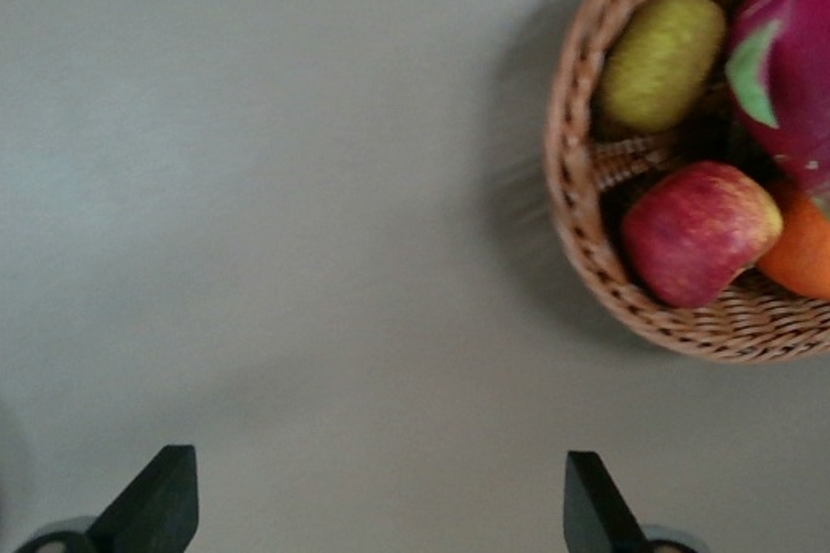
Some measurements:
The gripper's remaining advance to be level with the apple @ (697, 231) is 136 millimetres.
Counting only the direction the gripper points, the basket @ (577, 195) is ahead of the jaw tips by 146 millimetres.
Lining the jaws up with the basket @ (577, 195) requires a translation of 86 millimetres to the right and 76 millimetres up.
The off-center distance of the apple @ (697, 231) from the gripper centerline is 140 millimetres to the right.
